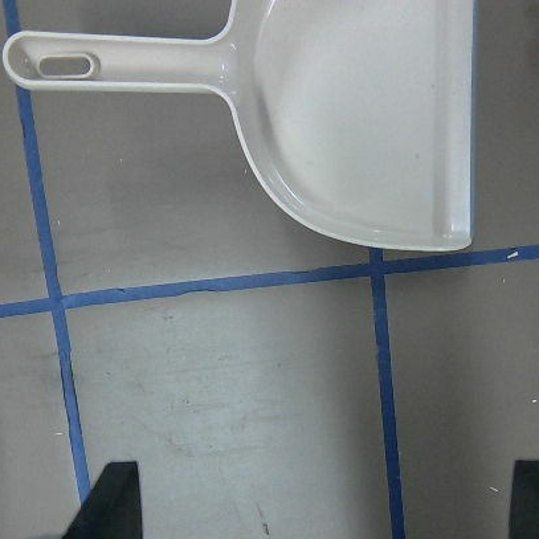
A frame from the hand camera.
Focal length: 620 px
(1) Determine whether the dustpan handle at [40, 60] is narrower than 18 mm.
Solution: no
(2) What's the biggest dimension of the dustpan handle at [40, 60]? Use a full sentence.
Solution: Based on the photo, the length of the dustpan handle at [40, 60] is estimated at 0.13 m.
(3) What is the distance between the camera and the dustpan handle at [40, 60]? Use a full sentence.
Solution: The dustpan handle at [40, 60] is at a depth of 0.35 m.
